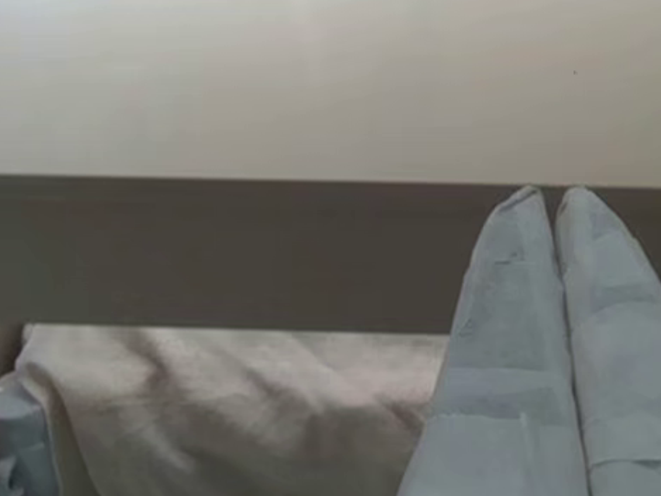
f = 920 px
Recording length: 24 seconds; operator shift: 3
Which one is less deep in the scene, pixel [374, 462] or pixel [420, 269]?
Pixel [420, 269]
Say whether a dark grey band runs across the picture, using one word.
Yes
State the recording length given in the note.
The recording length is 24 seconds.
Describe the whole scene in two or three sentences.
A plain, pale surface fills the top of the view, with a dark grey horizontal band below it. Wrinkled, off-white material that looks like fabric lies at the lower left, beside a bit of something light blue at the edge. Two pale blue-grey gripper fingers extend up from the lower right.
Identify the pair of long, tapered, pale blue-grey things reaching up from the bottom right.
They are the two fingers of the gripper.
